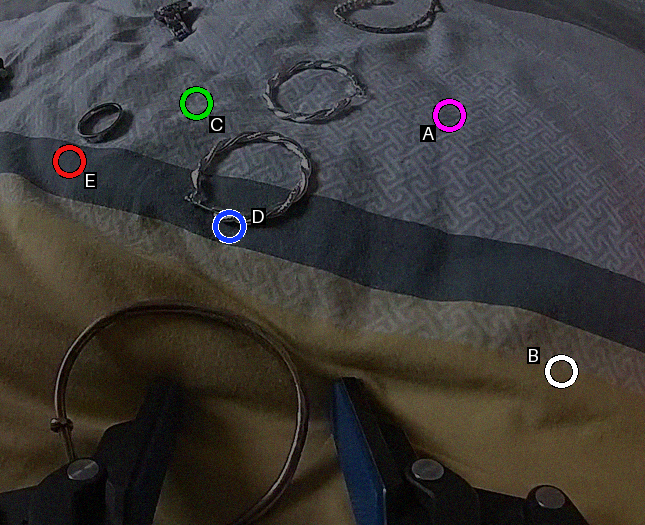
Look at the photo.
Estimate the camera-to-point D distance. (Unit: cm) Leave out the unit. 12.5
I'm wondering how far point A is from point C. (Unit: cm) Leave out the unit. 10.1
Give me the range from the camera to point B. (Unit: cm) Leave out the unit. 9.8
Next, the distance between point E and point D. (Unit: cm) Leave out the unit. 7.7
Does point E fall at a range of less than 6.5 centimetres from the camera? no
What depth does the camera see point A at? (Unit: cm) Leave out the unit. 15.4
